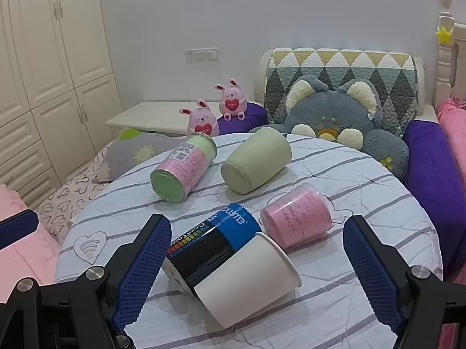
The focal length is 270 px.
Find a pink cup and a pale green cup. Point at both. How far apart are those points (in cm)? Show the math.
Pink cup: at (298, 219), depth ~ 28.6 cm
Pale green cup: at (256, 160), depth ~ 39.9 cm
Gap in the image plane ~ 7.5 cm
Depth gap = 39.9 - 28.6 = 11.3 cm
Total distance = sqrt(gap in the image plane**2 + depth gap**2) = sqrt(7.5**2 + 11.3**2) = 13.6 cm
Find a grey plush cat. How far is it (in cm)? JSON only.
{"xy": [331, 121], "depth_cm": 91.7}
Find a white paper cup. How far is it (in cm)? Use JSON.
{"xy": [248, 282], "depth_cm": 21.4}
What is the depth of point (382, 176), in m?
0.403
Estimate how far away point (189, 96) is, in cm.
163.3
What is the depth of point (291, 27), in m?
1.163
